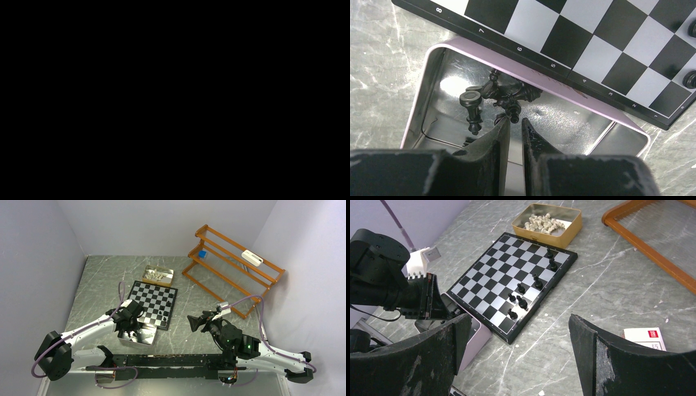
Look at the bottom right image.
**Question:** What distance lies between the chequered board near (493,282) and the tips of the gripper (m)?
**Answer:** about 0.360 m

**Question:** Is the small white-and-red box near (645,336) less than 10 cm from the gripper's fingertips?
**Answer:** nope

